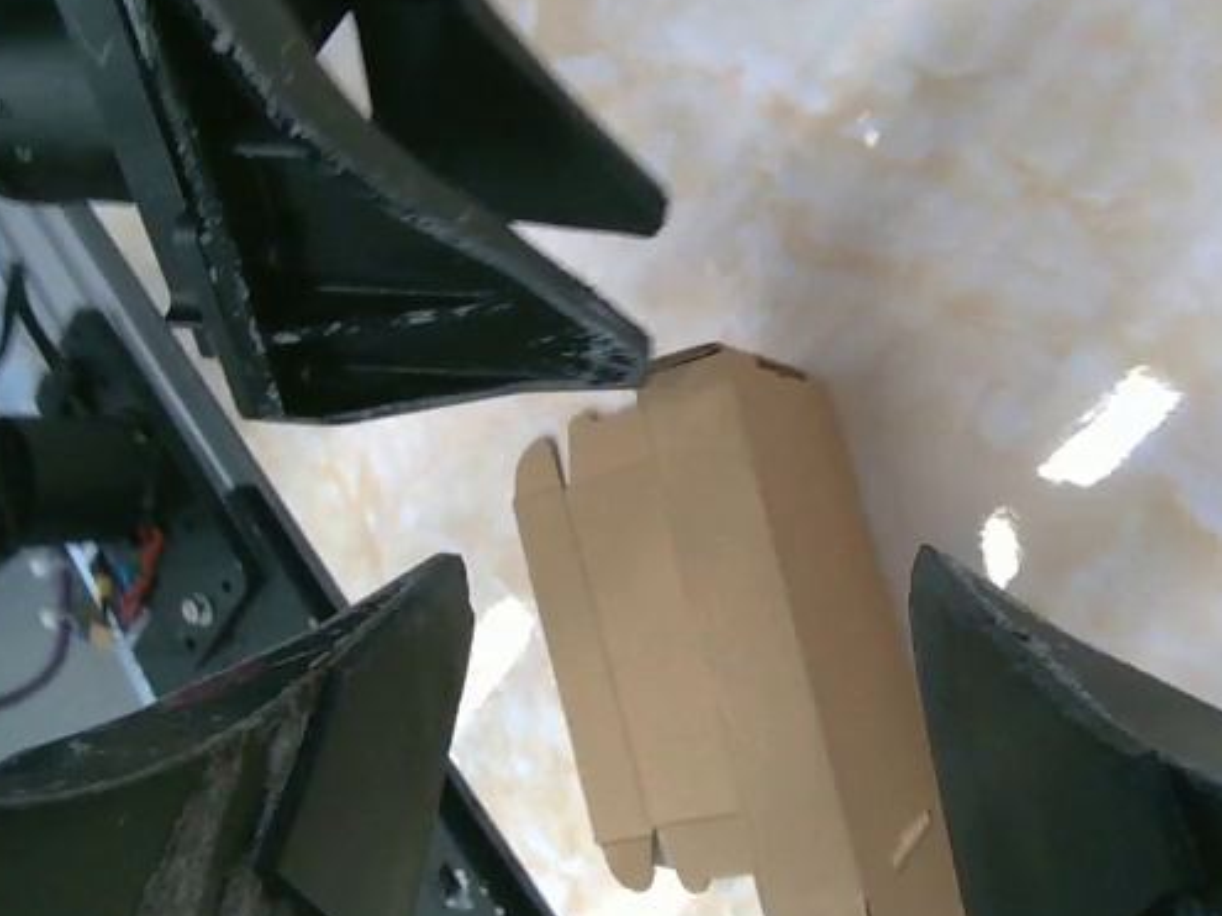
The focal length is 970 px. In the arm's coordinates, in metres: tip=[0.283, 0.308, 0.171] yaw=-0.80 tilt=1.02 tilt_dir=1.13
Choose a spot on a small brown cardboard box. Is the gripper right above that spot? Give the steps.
Small brown cardboard box: at (724, 633)
Where the gripper would land: (956, 539)
Offset right in the picture ~ -0.030 m
Offset up in the picture ~ -0.020 m
Picture right, in the arm's axes = (cos(yaw), sin(yaw)) = (cos(-0.80), sin(-0.80)) = (0.697, -0.717)
Picture up, in the arm's axes = (-sin(yaw), cos(yaw)) = (0.717, 0.697)
Move = offset right * picture right + offset up * picture up = -0.030 * (0.697, -0.717) + (-0.020) * (0.717, 0.697) = (-0.035, 0.008) m
New position = tip + move = (0.283, 0.308) + (-0.035, 0.008) = (0.248, 0.316) m
Length of the move = sqrt((-0.035)**2 + 0.008**2) = 0.036 m
Lined up (within 0.02 m)? 0.036 >= 0.02, so no
